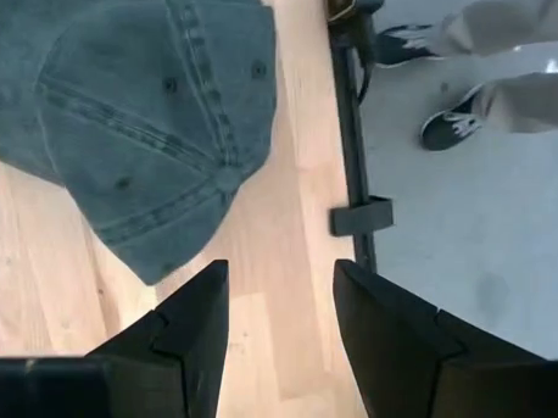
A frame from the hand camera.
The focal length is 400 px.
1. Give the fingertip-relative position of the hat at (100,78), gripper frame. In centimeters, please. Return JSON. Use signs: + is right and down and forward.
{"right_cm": -10.0, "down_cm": -4.5, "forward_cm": 16.2}
